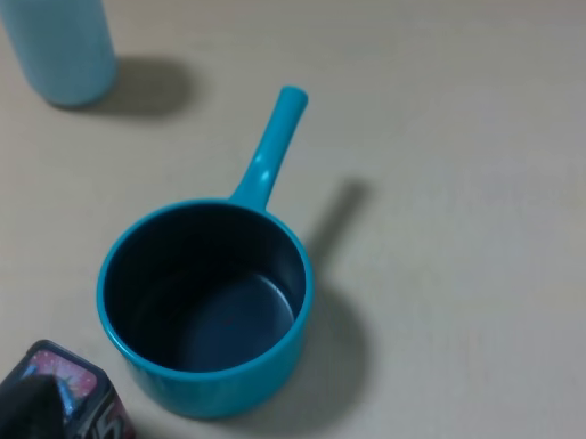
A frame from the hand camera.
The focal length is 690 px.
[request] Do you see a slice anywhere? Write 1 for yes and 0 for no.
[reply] 0
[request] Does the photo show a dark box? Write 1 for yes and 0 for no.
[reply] 1
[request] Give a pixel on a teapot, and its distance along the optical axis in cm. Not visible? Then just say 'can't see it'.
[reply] can't see it
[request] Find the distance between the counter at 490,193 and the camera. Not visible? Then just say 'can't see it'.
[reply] Seen from the camera, the counter at 490,193 lies at a depth of 49.0 centimeters.
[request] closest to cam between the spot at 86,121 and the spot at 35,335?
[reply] Between the spot at 86,121 and the spot at 35,335, the one that comes first in depth is the spot at 35,335.
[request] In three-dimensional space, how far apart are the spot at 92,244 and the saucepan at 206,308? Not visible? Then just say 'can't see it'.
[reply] A string stretched from the spot at 92,244 to the saucepan at 206,308 would measure 9.1 centimeters.
